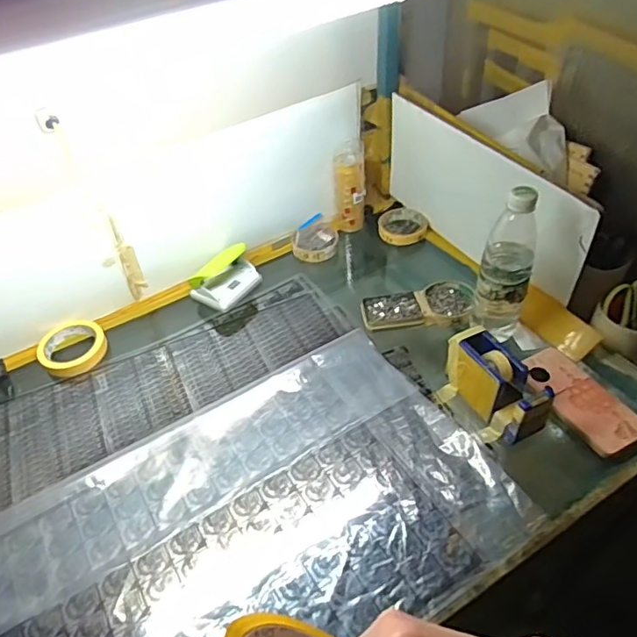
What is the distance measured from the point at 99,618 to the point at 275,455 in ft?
0.84

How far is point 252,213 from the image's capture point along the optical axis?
1024 millimetres

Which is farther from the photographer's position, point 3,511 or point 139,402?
point 139,402

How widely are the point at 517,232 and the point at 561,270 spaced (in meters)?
0.09

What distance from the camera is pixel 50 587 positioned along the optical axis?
563 millimetres

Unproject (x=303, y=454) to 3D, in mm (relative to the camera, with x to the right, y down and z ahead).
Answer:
(-20, 169, 664)

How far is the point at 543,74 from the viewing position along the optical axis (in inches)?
34.22

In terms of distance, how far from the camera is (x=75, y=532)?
1.989ft

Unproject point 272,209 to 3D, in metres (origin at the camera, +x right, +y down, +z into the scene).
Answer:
(-0.089, -0.207, 1.026)

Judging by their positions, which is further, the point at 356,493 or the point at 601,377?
the point at 601,377

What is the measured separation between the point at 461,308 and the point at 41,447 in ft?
2.08

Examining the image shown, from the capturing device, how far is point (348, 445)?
0.67 m

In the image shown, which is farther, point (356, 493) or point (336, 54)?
point (336, 54)

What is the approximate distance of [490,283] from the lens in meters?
0.72

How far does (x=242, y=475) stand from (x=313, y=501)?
0.308 ft

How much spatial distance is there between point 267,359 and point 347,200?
35.6 centimetres

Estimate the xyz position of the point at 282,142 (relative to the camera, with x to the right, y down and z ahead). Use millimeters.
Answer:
(-67, -316, 978)

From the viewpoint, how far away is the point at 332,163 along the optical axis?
38.53 inches

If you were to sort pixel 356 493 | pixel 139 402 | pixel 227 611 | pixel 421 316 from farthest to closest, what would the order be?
pixel 421 316 > pixel 139 402 > pixel 356 493 > pixel 227 611

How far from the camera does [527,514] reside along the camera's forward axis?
59.3 centimetres

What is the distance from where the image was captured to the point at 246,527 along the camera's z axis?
601mm

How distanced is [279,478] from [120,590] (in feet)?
0.68

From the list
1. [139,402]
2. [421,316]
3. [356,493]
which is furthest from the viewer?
[421,316]
